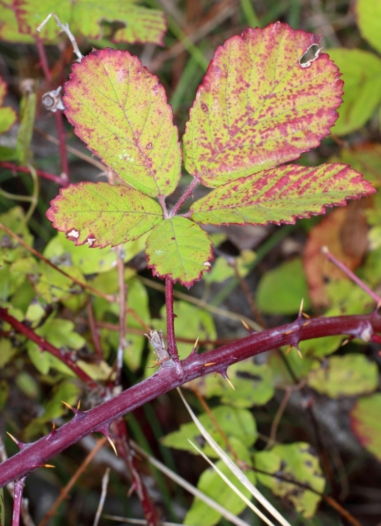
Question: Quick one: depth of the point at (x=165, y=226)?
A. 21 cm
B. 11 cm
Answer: A

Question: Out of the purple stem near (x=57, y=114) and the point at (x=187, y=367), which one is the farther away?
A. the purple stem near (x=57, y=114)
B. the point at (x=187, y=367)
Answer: A

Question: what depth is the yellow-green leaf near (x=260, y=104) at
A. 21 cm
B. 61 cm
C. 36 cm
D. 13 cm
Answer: A

